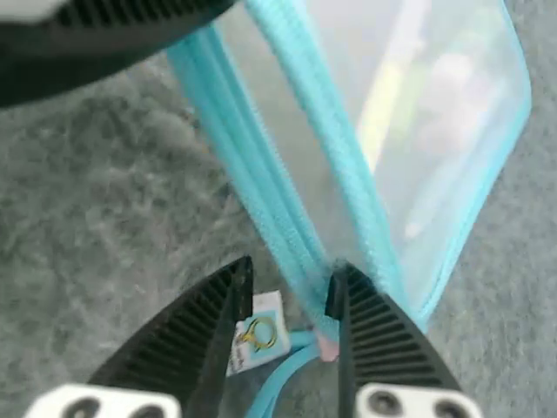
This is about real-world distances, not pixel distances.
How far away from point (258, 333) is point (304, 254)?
5.6 centimetres

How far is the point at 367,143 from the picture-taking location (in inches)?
7.20

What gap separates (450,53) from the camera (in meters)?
0.23

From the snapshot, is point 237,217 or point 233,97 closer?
point 233,97

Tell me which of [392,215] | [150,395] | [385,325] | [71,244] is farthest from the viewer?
[392,215]

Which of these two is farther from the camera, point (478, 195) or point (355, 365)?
point (478, 195)

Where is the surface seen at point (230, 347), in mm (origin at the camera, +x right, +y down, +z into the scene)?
(-16, 38, 109)

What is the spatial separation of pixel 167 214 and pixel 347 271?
75 mm

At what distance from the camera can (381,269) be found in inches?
4.46

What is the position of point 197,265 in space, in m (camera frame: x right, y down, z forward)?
(-0.036, 0.022, 0.156)

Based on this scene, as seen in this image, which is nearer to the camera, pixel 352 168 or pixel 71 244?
pixel 352 168

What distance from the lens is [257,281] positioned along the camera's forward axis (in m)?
0.17

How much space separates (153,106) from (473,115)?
188mm

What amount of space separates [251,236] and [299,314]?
4.1 centimetres

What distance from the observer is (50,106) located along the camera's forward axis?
14.0 cm

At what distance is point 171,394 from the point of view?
79 millimetres

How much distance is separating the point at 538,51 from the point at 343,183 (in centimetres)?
26.1

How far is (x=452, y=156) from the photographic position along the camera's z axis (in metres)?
0.21

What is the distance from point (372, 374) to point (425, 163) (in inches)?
5.46

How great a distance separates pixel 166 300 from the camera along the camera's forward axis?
0.491ft

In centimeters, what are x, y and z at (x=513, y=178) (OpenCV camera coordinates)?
(14.4, -2.0, 25.1)

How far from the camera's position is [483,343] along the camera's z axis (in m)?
0.22

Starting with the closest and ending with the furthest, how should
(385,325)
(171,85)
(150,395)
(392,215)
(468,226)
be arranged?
(150,395) < (385,325) < (171,85) < (392,215) < (468,226)
